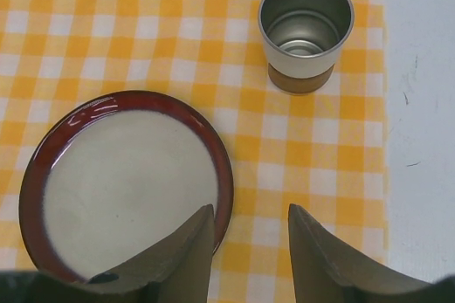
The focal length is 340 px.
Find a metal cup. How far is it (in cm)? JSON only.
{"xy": [306, 13], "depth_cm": 31.9}
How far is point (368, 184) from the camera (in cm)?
32.0
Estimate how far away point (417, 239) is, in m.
0.31
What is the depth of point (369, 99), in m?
0.34
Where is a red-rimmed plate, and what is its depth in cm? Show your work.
Location: (131, 163)
Opposite edges: (19, 204), (228, 157)
Apparent size = sqrt((228 - 19)^2 + (204 - 157)^2) = 214 px
Physical size: about 20.2 cm
Distance from the camera = focal length * physical size / apparent size = 340 * 20.2 / 214 = 32.1 cm
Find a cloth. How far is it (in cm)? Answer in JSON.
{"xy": [58, 45], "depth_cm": 37.6}
